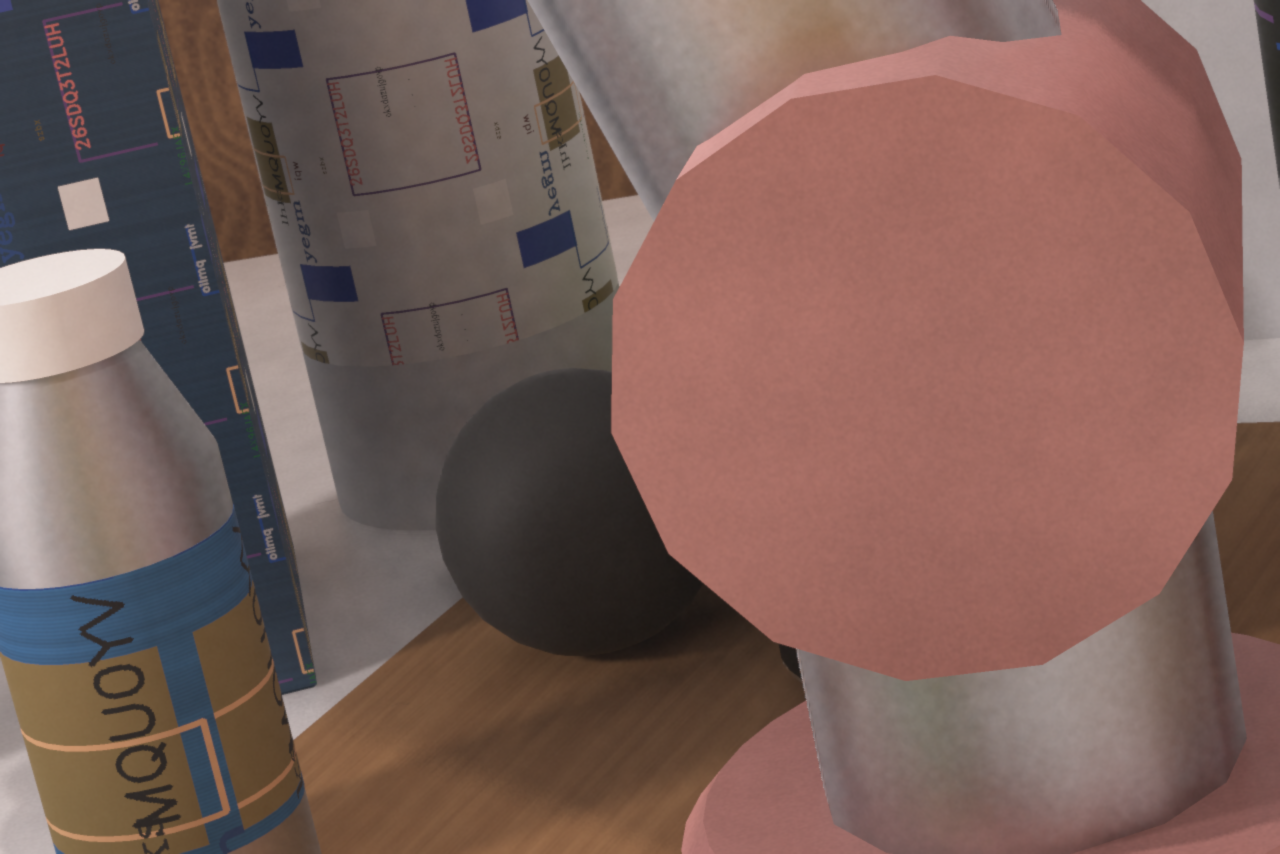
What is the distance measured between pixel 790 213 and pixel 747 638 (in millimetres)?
237

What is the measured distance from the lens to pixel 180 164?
60.0 centimetres

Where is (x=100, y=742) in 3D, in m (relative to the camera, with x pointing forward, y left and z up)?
(0.519, 0.090, -0.052)

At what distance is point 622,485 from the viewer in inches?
23.25

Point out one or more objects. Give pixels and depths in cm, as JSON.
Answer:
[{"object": "ball", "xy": [555, 522], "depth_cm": 58.9}]

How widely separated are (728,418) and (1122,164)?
6.0 centimetres

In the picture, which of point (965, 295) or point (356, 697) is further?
point (356, 697)

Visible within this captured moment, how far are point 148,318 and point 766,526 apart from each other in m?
0.237

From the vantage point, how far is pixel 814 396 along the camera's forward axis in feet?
1.293

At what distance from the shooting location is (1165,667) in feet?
1.390

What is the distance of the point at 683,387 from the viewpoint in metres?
0.397

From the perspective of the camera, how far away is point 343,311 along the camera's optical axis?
27.61 inches

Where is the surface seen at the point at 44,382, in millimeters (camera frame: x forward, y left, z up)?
(508, 97, 7)

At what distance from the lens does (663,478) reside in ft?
1.318

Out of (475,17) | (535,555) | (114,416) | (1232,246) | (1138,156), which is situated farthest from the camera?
(475,17)

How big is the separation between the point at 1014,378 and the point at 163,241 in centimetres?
25.8

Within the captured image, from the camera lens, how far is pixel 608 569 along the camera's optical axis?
1.939 ft

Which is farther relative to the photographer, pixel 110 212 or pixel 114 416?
pixel 110 212
